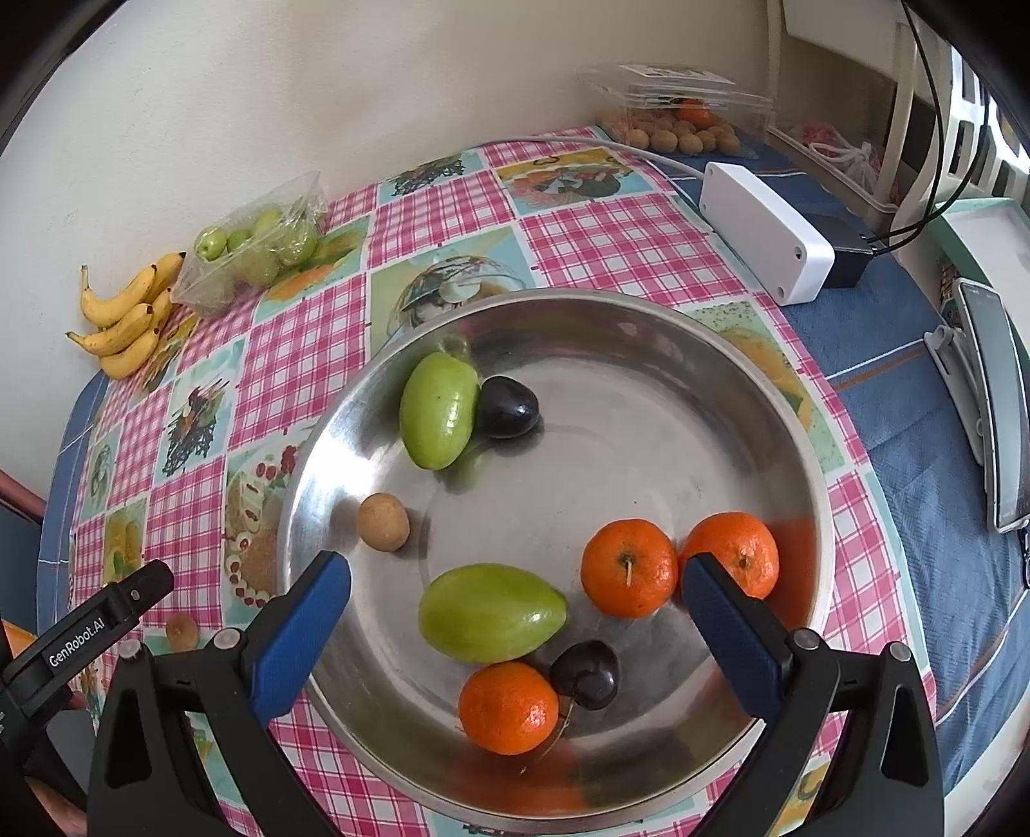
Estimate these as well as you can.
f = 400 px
Operator: If you rotated this photo by 180 degrees, would the cherry seen at <586, 673> be the higher of the two, compared with the dark plum?
Robot: Yes
Operator: If the small brown fruit seen at <383, 522> were nudged slightly to the left from the camera's view, would the small brown fruit seen at <383, 522> and the cherry seen at <586, 673> end up further apart or closer together?
Robot: Further apart
Operator: Which of the dark plum or the cherry seen at <586, 673> would a wiper moving upward from the image's bottom border reach sooner?
Robot: The cherry
